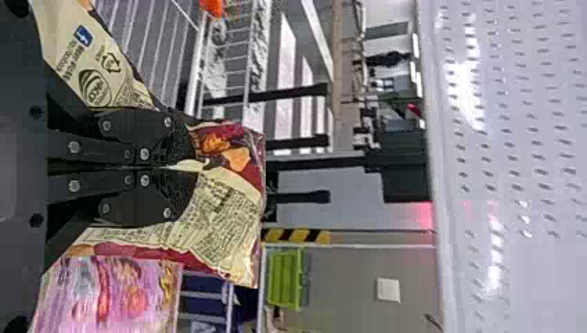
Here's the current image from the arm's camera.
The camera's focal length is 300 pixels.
Point (x=515, y=172) appears at a camera distance of 1.1 feet.
Along the camera's viewing axis, point (x=278, y=254) is 6.0 feet out.
The photo places point (x=371, y=268) at a depth of 6.3 feet.
From the viewpoint of this photo, point (x=380, y=211) is 6.6 feet away.
The 3D distance between point (x=515, y=172) and point (x=278, y=254) comes to 5.3 feet.
Weighing point (x=560, y=268) against point (x=410, y=136) for camera distance, the nearer is point (x=560, y=268).
Relative to the camera, point (x=533, y=97) sits at a depth of 1.1 feet.
